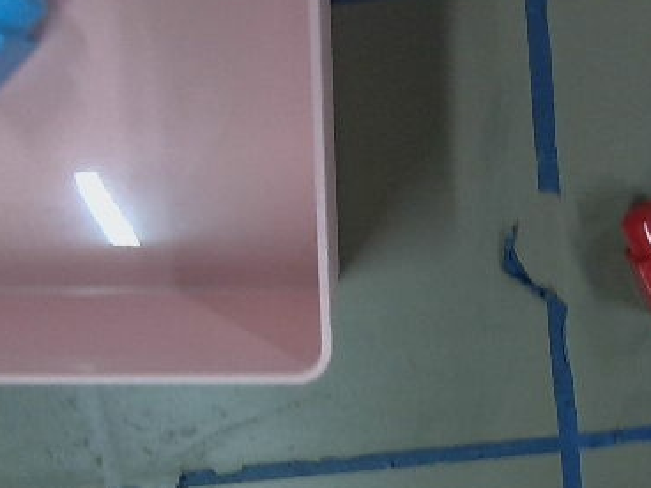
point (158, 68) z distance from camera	0.398 metres
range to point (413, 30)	0.382 metres
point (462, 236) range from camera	0.399 metres
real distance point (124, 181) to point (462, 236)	0.165 metres
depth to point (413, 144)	0.393 metres
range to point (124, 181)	0.413 metres
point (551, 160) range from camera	0.385 metres
